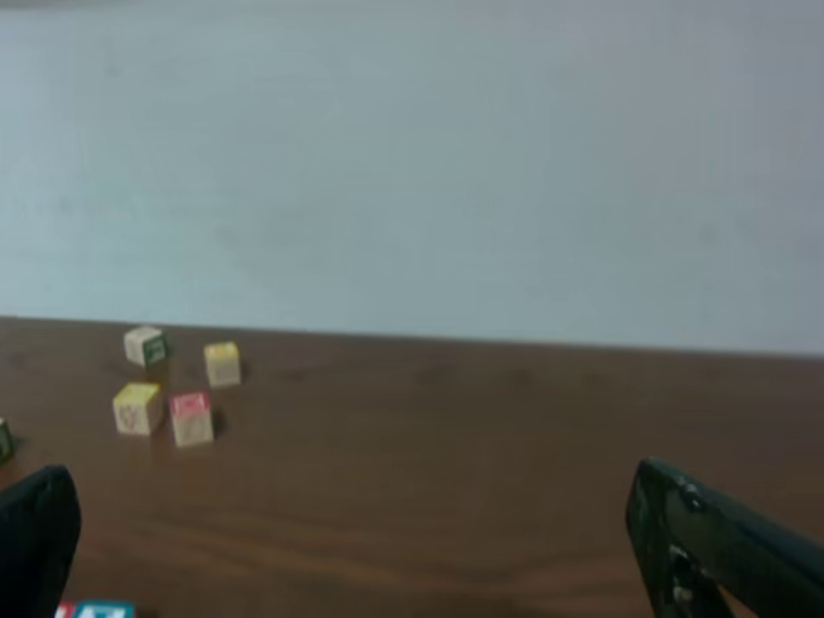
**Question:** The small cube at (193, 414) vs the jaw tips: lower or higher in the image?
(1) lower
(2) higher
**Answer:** 2

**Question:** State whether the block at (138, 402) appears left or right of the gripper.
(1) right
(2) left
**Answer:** 2

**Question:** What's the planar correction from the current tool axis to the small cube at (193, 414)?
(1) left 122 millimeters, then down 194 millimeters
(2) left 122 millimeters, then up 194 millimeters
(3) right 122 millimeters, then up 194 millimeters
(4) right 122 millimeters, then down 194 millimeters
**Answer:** 1

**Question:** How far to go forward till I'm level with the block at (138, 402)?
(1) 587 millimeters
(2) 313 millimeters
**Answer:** 2

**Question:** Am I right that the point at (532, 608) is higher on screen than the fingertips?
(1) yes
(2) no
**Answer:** 2

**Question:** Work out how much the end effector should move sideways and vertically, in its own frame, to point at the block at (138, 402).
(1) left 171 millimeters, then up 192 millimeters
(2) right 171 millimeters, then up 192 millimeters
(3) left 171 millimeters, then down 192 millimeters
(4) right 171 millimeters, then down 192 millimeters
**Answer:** 3

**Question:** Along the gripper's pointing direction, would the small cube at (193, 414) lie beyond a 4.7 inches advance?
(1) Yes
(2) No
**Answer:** 1

